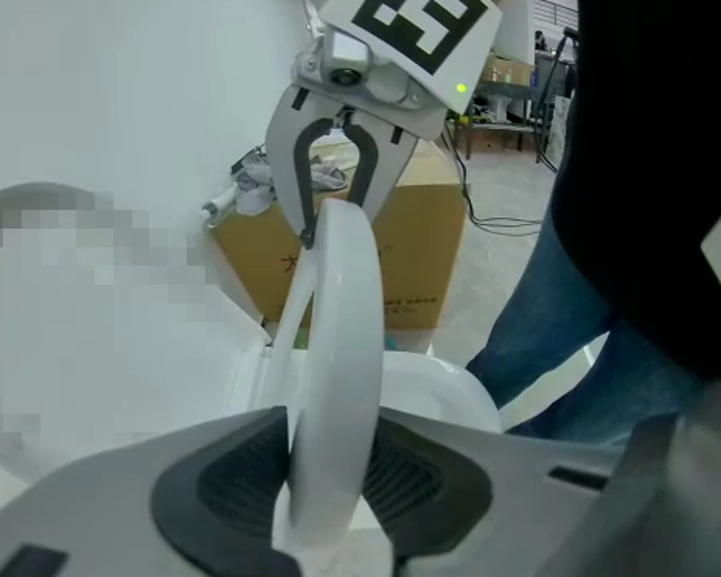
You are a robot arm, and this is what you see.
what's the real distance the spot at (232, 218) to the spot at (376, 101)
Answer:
66 cm
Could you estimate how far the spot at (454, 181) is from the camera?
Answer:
59 cm
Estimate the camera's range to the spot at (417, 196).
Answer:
61 cm
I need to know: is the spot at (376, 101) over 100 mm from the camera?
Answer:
Yes
